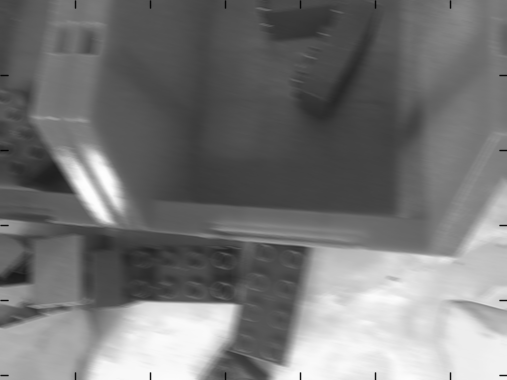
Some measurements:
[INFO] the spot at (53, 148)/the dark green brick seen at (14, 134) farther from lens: dark green brick seen at (14, 134)
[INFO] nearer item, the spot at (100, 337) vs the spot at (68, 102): spot at (68, 102)
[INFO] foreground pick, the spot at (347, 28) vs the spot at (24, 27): spot at (347, 28)
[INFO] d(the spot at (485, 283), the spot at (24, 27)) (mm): 355
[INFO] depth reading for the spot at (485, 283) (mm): 200
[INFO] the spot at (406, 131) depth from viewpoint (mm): 205
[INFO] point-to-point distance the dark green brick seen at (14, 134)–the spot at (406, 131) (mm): 243
